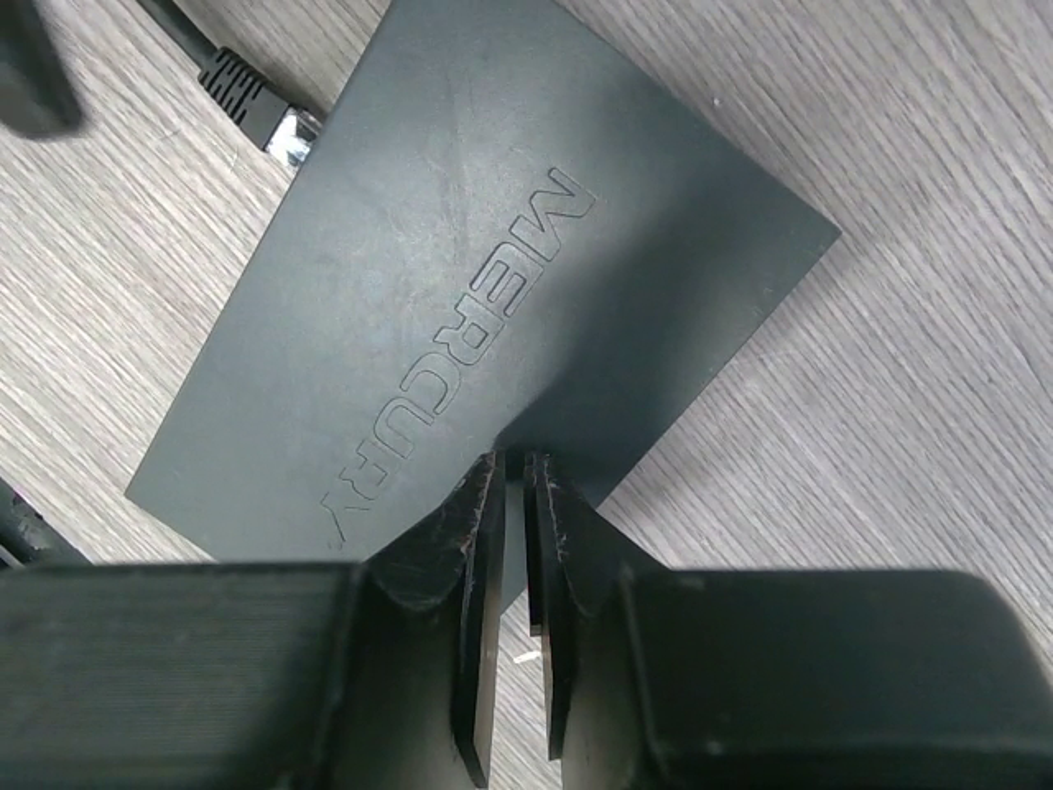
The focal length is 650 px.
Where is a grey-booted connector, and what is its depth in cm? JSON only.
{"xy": [280, 127], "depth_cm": 14.4}
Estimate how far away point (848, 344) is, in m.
0.158
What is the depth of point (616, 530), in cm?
9.7
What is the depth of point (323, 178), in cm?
13.8
